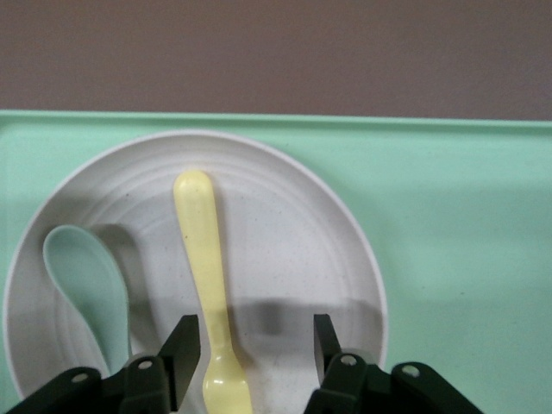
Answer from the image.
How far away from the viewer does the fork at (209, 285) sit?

roughly 18.7 cm

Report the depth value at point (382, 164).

roughly 18.9 cm

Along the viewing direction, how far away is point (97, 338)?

roughly 18.3 cm

